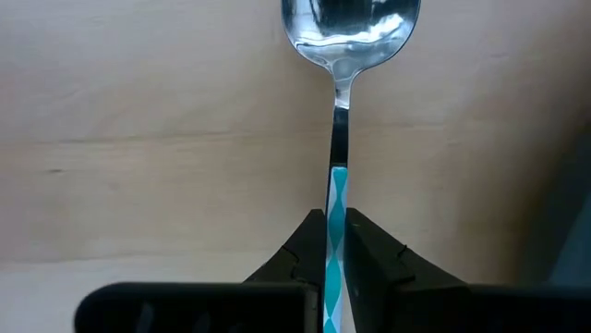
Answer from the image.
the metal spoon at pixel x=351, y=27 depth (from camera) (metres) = 0.091
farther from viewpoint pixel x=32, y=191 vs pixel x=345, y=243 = pixel x=32, y=191
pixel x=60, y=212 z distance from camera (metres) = 0.113
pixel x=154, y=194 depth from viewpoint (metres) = 0.113
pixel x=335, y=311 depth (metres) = 0.098
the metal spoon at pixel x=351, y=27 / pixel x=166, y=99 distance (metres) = 0.067
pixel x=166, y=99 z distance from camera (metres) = 0.104
